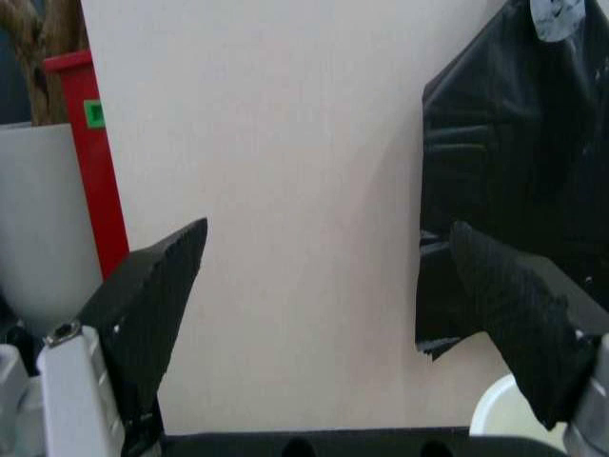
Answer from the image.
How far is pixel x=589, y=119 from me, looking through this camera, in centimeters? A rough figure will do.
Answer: 39 cm
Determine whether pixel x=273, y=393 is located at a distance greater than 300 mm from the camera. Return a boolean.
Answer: true
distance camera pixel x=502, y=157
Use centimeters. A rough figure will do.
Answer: 42 cm
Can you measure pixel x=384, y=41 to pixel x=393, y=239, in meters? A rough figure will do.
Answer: 0.22 m
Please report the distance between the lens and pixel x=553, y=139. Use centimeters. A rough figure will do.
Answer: 41 cm
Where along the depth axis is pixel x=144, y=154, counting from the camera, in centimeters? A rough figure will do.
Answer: 46 cm
